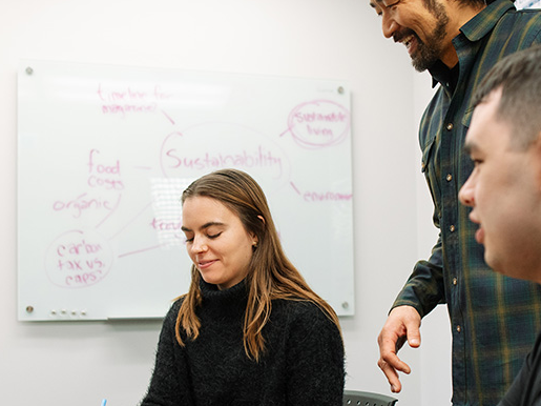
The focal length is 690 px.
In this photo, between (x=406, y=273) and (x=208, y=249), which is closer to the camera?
(x=208, y=249)

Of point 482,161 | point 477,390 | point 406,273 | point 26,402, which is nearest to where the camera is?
point 482,161

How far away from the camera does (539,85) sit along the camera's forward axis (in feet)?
2.22

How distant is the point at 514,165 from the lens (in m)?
0.67

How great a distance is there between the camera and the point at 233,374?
1.73 metres

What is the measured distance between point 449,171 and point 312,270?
1788 millimetres

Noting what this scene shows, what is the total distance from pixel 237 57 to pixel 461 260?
2099 mm

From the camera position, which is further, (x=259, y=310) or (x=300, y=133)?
(x=300, y=133)

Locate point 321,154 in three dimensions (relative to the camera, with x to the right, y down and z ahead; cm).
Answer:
(24, -23, 323)

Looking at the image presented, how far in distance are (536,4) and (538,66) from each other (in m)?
2.06

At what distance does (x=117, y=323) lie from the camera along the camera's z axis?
297 cm

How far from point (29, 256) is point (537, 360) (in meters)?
2.48

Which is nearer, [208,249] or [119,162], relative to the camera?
[208,249]

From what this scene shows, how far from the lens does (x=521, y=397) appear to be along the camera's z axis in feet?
2.60

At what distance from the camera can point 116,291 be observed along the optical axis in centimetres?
295

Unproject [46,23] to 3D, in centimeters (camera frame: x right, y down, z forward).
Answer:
(-96, -77, 305)

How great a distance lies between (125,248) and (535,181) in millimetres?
2497

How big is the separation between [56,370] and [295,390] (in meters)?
1.60

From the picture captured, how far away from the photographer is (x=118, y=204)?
9.83ft

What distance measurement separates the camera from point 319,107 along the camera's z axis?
3.26 metres

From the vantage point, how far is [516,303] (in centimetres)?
127

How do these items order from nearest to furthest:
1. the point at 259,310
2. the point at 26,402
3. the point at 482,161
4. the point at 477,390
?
the point at 482,161 < the point at 477,390 < the point at 259,310 < the point at 26,402

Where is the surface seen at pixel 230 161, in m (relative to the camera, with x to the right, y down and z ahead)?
(-0.18, -0.19, 3.13)
